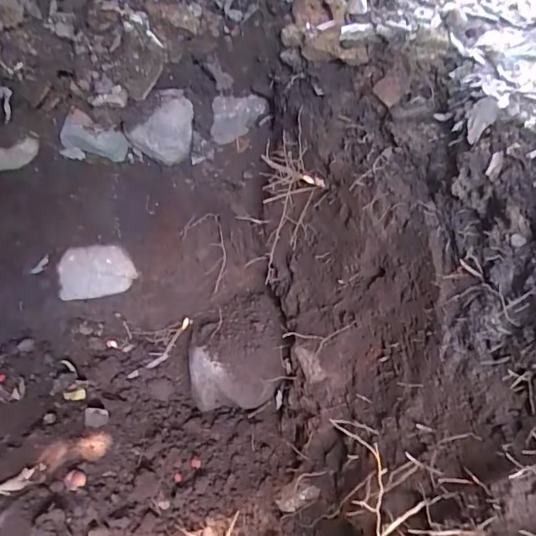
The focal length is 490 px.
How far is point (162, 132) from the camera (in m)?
1.027
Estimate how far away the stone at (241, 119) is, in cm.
110.4
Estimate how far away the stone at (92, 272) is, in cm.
136.0
